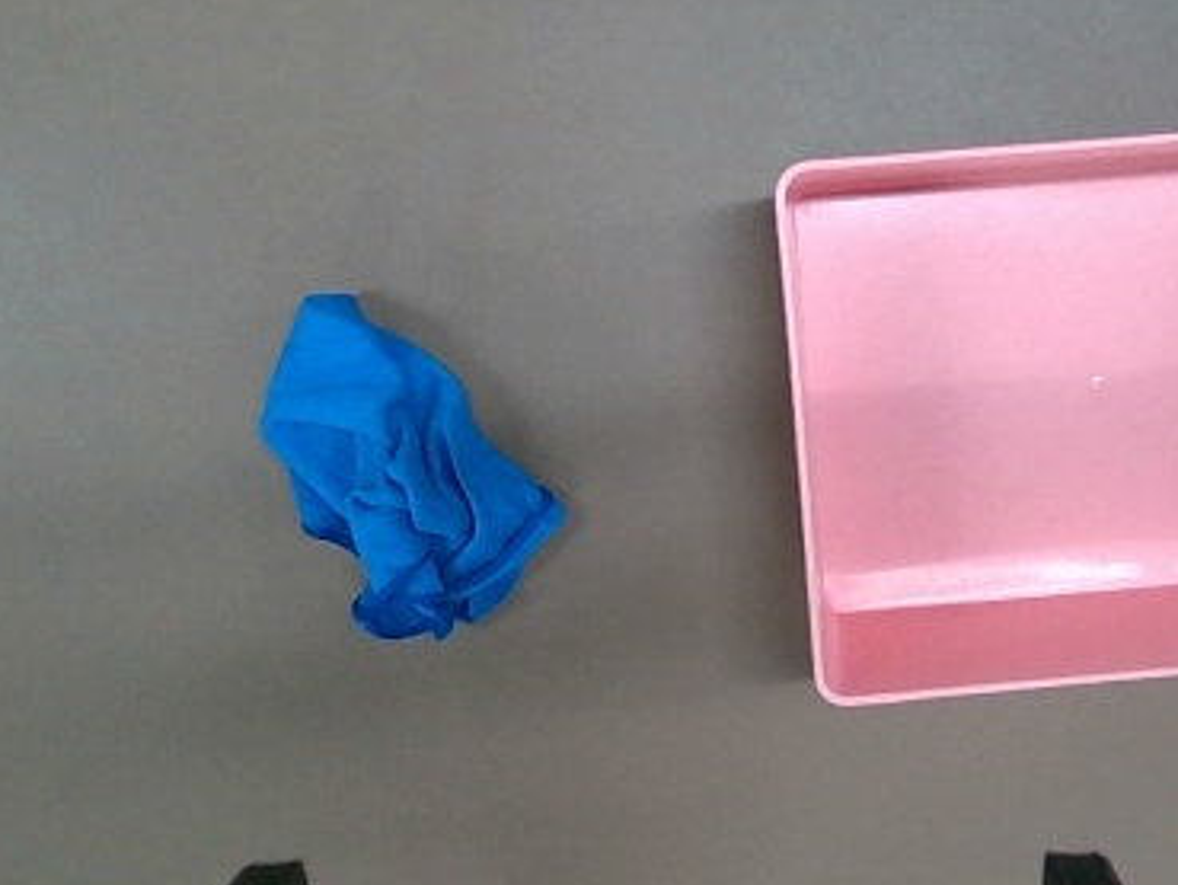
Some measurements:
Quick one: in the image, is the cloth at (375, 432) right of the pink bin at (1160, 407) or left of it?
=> left
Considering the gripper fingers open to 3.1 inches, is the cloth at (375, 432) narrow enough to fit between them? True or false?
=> False.
